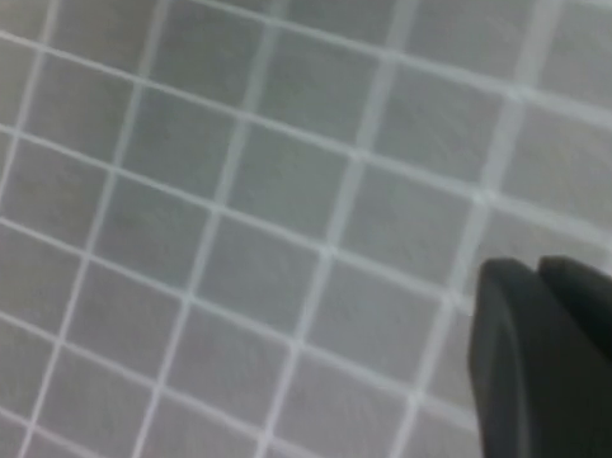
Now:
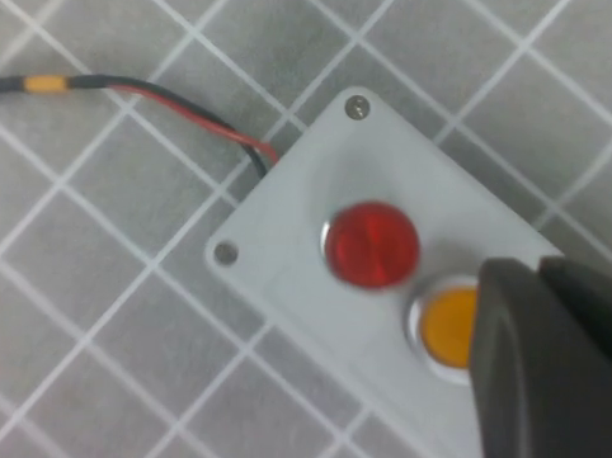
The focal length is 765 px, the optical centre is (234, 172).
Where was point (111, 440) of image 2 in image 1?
[31, 1]
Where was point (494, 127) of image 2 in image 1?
out of view
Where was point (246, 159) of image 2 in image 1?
out of view
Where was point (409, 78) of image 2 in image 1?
out of view
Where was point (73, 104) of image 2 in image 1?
out of view
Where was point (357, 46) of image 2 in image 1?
out of view
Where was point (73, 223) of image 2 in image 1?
out of view
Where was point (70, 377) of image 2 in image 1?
out of view
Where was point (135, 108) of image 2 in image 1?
out of view
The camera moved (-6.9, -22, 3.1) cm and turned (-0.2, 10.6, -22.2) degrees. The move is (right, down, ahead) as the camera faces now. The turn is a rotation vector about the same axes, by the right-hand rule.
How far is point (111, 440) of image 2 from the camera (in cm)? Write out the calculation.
In image 1: (31, 1)
Lens distortion: small
Corrected for the turn = (31, 1) rotated by (0.2, -10.6, 22.2) degrees = (-39, -108)
Parallax in y = -108 - 440 = -548 px
Pixels from centre = -108 - 172 = -280 px
Depth = (focal length * move down - pixels from centre * move ahead) / parallax = (765 * (-22) - (-280) * 3.1) / (-548) = (-16830 - (-868)) / (-548) = -15962 / (-548) = 29.1 cm
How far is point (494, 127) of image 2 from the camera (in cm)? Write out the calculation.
In image 1: out of view, so can't triangulate
Depth by eye: about 27.2 cm
